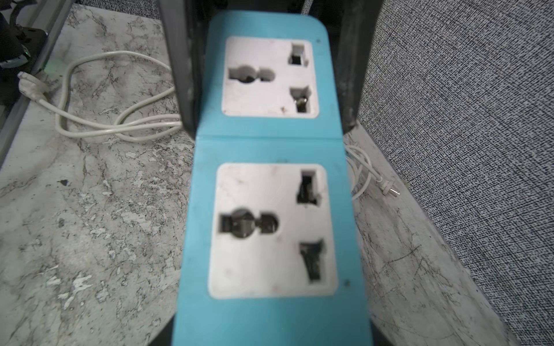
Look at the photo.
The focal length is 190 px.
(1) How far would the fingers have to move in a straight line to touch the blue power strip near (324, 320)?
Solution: 5.0 cm.
